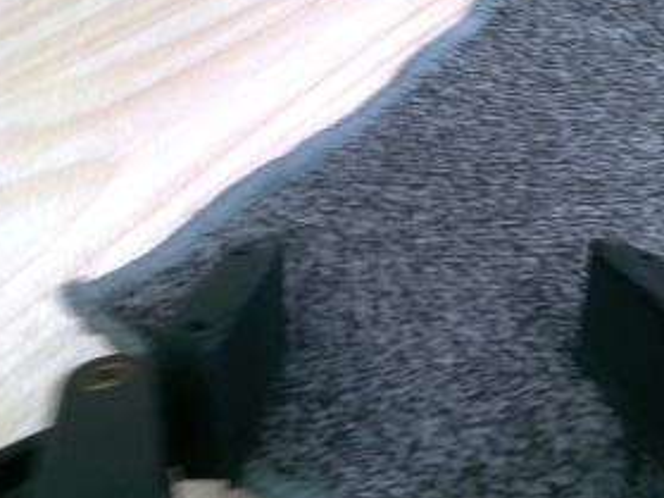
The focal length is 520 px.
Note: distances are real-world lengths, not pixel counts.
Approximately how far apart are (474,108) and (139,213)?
8.0 centimetres

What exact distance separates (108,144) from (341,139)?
2.17 inches

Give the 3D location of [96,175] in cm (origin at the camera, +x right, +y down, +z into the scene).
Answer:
(-5.4, -1.7, 12.6)

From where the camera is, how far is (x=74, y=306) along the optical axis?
114 millimetres

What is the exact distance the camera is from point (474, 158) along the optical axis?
10.6 centimetres

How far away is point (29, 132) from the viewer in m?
0.131

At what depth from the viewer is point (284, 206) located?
0.368ft

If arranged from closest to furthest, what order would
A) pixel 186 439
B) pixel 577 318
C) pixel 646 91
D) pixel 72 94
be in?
pixel 186 439, pixel 577 318, pixel 646 91, pixel 72 94

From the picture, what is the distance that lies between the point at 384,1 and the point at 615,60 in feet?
0.206

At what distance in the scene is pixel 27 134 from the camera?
131mm

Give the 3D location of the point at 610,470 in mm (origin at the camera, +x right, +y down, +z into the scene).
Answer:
(45, 36, 79)

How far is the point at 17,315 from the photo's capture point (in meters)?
0.115

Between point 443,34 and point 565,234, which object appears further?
point 443,34

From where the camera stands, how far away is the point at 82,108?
0.133m

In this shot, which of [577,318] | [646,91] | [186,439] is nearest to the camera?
[186,439]

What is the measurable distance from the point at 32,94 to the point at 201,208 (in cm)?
5.4

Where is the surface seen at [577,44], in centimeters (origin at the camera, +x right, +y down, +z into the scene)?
(6.1, -5.1, 12.2)

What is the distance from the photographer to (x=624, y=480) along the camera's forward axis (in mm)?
78

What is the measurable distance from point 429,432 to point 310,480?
2.1 cm

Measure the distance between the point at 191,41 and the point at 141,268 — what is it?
66mm

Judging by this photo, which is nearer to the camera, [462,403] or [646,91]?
[462,403]

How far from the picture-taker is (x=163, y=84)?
13.4 cm

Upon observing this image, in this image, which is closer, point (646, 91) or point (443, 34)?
point (646, 91)
